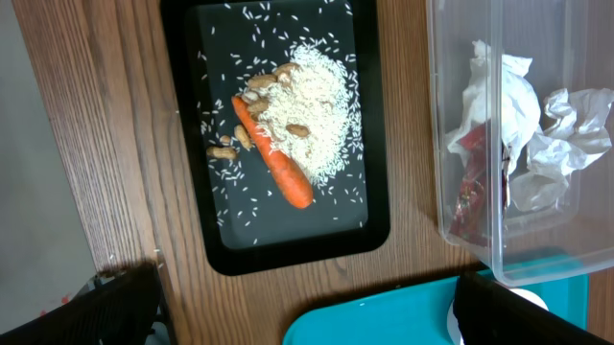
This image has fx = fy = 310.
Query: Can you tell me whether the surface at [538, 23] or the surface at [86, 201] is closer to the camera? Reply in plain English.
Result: Between the surface at [538, 23] and the surface at [86, 201], the one closer to the camera is the surface at [86, 201].
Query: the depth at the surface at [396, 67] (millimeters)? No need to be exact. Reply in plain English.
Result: From the lens, the surface at [396, 67] is about 332 millimetres away.
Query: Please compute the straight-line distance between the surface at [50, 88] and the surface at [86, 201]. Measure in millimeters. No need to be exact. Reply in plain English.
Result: The segment joining the surface at [50, 88] and the surface at [86, 201] has a length of 108 millimetres.
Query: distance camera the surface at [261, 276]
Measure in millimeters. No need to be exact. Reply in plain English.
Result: Seen from the camera, the surface at [261, 276] lies at a depth of 349 millimetres.
